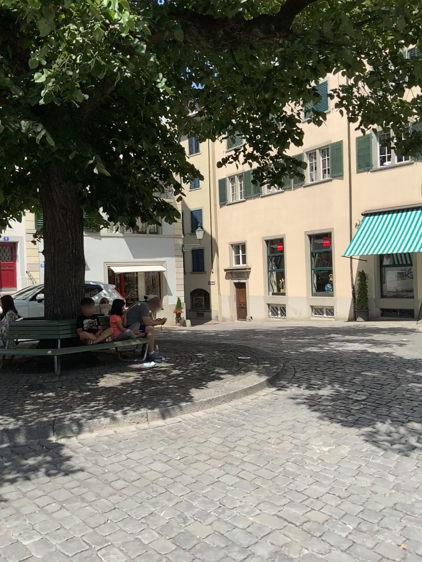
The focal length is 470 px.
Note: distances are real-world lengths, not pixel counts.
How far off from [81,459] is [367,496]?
2095 millimetres

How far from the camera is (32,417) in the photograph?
4.55 meters

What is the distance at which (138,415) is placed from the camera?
4.54 m

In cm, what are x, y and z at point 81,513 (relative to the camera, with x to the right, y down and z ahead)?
(-79, 142, 283)

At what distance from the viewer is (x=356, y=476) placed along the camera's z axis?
3.23 m

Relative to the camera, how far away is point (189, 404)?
488 centimetres

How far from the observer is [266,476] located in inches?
128

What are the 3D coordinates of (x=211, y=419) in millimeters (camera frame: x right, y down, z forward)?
(-8, 1312, 4391)

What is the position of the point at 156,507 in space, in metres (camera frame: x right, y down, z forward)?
(-0.34, 1.40, 2.88)

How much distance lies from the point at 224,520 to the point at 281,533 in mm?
337

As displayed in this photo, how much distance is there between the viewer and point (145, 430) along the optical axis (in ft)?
13.6

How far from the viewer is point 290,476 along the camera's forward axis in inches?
128

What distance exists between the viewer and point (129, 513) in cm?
282

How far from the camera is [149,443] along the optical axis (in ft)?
12.6
